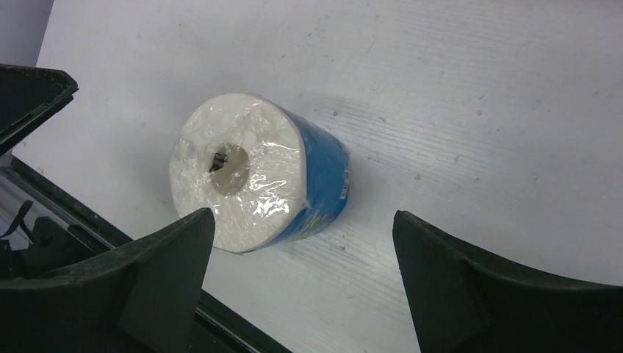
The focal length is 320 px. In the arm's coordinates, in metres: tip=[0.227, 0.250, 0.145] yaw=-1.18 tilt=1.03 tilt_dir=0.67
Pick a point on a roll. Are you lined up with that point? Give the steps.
Roll: pixel (258, 167)
Going straight down, the gripper lands at: (373, 210)
Error right in the picture ≈ -0.046 m
Error up in the picture ≈ 0.028 m
Picture right, in the arm's axes = (cos(yaw), sin(yaw)) = (cos(-1.18), sin(-1.18)) = (0.381, -0.925)
Picture up, in the arm's axes = (-sin(yaw), cos(yaw)) = (0.925, 0.381)
Move = error right · picture right + error up · picture up = -0.046 · (0.381, -0.925) + 0.028 · (0.925, 0.381) = (0.008, 0.053) m
Target = tip + move = (0.227, 0.250) + (0.008, 0.053) = (0.235, 0.303) m
Distance to move = √(0.008² + 0.053²) = 0.054 m
Lined up (within 0.02 m)? 0.054 ≥ 0.02, so no
